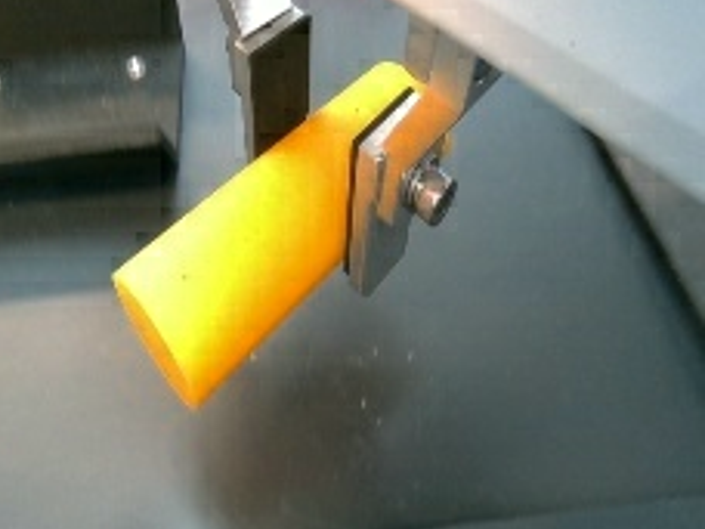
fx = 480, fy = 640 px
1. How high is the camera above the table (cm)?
15.8
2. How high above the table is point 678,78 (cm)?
12.5
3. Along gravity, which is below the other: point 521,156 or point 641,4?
point 521,156
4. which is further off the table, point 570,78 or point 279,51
point 570,78
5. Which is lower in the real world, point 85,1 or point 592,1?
point 85,1
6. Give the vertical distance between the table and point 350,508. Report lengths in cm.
0.0
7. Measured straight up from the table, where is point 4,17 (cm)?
2.5
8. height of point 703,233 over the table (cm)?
1.7
